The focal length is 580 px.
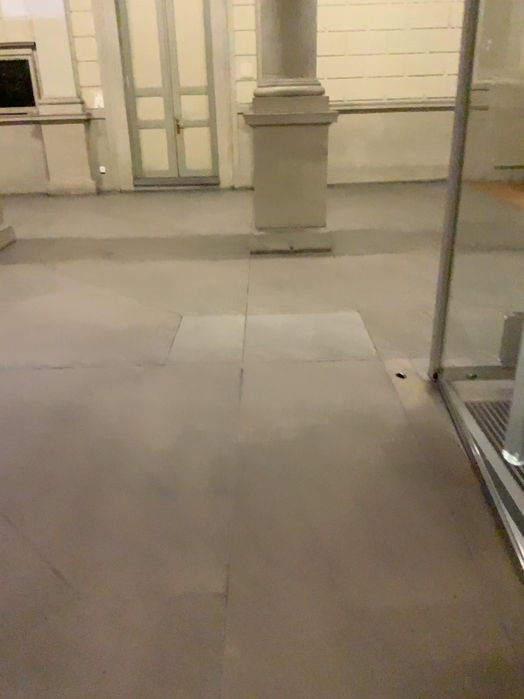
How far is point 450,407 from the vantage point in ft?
9.89

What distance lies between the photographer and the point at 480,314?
420cm

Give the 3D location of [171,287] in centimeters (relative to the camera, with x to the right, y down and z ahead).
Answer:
(-76, -47, 496)

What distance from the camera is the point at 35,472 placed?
2.54 meters

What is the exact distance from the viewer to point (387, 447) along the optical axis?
2.64 metres

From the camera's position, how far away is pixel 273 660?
65.1 inches

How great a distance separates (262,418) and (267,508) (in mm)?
718

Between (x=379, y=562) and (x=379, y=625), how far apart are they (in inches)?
10.2

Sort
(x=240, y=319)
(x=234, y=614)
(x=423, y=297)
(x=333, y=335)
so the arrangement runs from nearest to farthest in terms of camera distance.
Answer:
1. (x=234, y=614)
2. (x=333, y=335)
3. (x=240, y=319)
4. (x=423, y=297)

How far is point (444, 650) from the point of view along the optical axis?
167 centimetres

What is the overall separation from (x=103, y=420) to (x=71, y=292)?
227cm

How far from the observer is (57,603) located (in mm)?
1854

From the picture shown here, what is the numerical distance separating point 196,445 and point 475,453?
49.5 inches

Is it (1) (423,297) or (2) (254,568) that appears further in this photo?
(1) (423,297)

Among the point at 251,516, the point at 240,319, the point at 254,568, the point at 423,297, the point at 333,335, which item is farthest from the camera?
the point at 423,297

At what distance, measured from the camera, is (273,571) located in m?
1.97

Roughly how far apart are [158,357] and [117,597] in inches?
76.0

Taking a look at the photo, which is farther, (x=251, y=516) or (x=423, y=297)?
(x=423, y=297)

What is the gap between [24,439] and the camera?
9.16ft

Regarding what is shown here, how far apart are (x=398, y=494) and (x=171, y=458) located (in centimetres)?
100

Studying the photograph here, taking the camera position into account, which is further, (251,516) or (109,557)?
(251,516)

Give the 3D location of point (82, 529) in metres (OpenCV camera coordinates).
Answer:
(-0.67, 0.70, 2.17)

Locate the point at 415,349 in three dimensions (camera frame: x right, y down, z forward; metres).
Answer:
(0.97, 0.05, 3.65)
